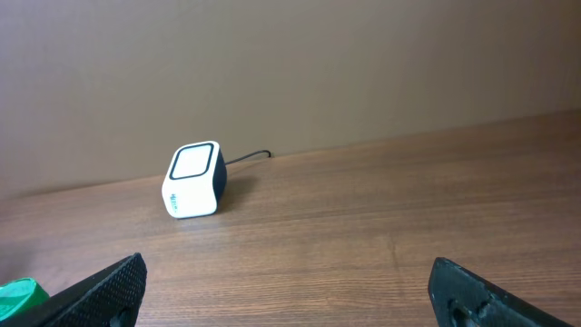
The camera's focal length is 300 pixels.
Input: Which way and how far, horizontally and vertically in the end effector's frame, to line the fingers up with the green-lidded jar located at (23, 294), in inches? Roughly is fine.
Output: Left 10 inches, down 6 inches.
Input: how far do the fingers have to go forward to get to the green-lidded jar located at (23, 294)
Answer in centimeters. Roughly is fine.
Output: 13 centimeters.
